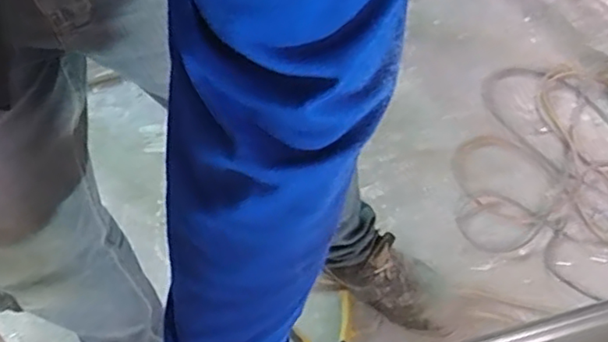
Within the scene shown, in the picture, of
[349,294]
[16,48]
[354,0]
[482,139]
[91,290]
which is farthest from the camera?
[482,139]

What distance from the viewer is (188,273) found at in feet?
1.096

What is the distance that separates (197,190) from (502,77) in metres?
1.299

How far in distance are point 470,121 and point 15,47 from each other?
108.5cm

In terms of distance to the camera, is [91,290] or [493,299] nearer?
[91,290]

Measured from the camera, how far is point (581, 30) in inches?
60.81

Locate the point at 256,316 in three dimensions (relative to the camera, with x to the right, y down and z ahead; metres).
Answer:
(-0.027, 0.080, 0.332)

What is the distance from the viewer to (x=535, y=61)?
150.8cm

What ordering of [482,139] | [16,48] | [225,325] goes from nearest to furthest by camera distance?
[225,325] → [16,48] → [482,139]

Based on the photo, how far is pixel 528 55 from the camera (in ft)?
5.029

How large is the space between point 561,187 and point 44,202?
40.34 inches

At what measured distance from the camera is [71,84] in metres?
0.556

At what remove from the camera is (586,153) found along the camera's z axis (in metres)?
1.338

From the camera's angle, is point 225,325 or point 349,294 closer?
point 225,325

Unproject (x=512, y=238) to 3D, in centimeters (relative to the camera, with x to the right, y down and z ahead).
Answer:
(39.4, 13.2, 120.1)

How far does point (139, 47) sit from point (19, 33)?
0.316 ft

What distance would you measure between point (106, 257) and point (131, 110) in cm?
74.9

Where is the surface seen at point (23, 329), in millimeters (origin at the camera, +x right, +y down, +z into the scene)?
(-494, 279, 1032)

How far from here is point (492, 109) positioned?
4.620ft

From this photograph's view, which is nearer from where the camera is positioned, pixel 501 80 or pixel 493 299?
pixel 493 299

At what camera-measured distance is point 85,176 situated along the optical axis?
0.619 meters

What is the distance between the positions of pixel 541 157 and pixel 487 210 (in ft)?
0.599

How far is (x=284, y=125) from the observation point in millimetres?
269
